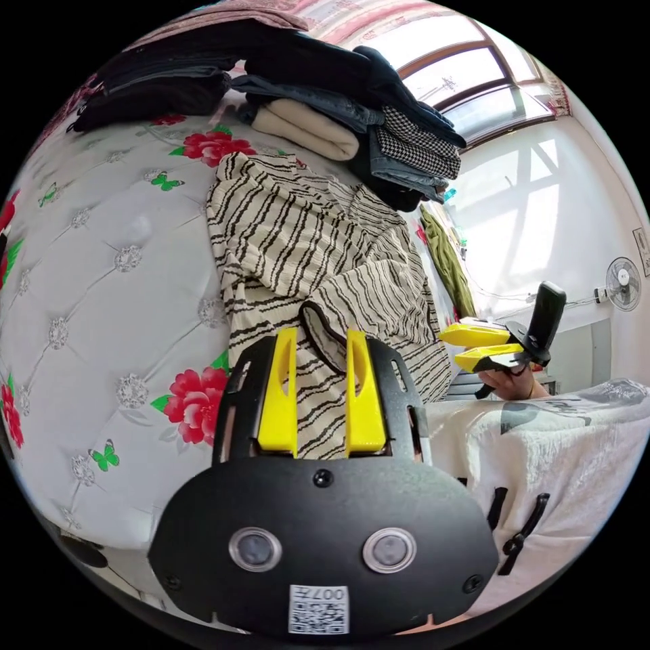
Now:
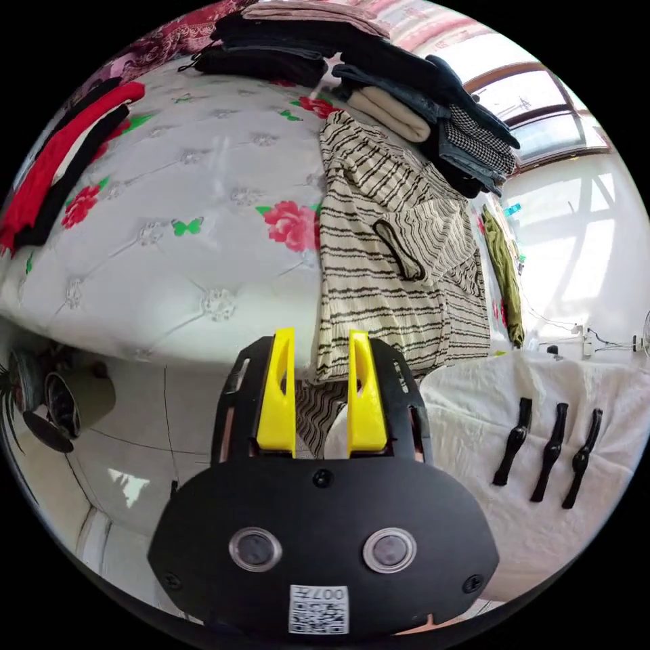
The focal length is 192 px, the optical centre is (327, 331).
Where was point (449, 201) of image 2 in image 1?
[390, 234]
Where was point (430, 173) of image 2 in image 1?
[362, 199]
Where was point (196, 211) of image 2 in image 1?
[99, 429]
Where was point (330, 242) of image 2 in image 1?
hidden
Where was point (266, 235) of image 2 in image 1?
[182, 438]
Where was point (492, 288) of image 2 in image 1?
[443, 302]
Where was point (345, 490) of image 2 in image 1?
on the gripper
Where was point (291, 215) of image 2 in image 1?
[196, 393]
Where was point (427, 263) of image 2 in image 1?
hidden
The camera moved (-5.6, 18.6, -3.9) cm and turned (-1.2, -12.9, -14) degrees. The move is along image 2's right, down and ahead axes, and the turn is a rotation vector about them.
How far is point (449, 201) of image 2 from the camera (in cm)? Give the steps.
Match in image 1: (390, 234)
Lens distortion: too large to triangulate
Depth by eye ≈ 42.8 cm
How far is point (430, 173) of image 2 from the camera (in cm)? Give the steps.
Match in image 1: (362, 199)
Lens distortion: too large to triangulate
Depth by eye ≈ 43.3 cm
